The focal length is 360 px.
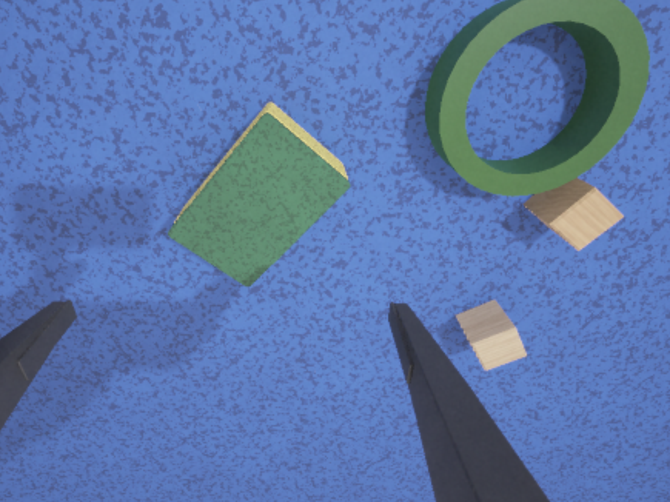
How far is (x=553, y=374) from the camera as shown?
1.141 ft

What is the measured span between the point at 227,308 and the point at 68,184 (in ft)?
0.448

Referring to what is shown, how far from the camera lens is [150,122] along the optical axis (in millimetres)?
194

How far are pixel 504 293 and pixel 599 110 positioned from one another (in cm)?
13.9

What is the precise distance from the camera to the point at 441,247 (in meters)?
0.263

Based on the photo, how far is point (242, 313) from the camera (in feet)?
0.916

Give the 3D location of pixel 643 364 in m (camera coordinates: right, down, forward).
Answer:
(0.254, 0.090, 0.349)

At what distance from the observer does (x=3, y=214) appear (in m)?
0.215

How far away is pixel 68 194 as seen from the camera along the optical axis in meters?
0.213

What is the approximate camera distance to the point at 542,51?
199 millimetres

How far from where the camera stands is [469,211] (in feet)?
0.819

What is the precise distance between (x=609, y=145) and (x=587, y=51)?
2.02 inches

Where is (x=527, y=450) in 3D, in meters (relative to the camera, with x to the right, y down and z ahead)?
(0.184, 0.191, 0.408)

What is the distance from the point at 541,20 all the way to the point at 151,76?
0.646ft
